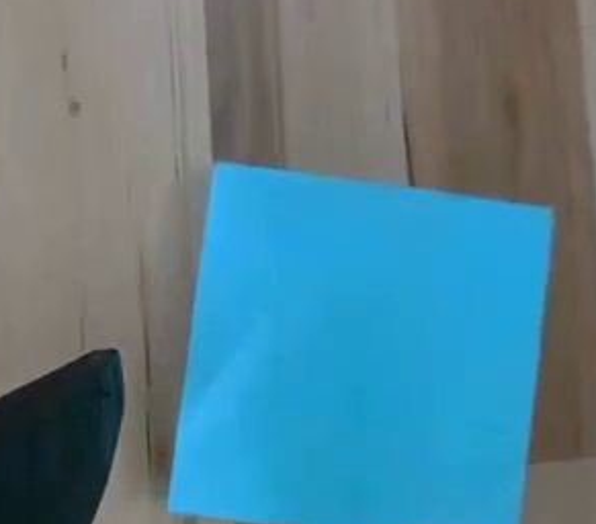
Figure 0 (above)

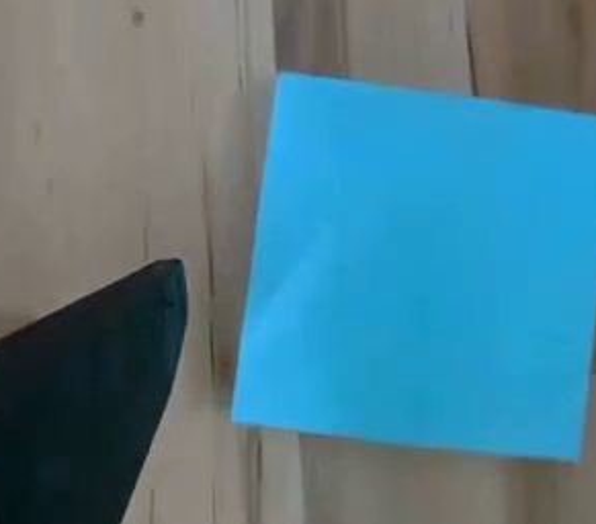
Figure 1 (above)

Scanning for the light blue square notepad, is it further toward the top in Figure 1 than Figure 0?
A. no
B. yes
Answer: B
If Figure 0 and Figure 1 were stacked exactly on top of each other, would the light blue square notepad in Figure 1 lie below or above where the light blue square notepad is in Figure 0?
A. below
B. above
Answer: B
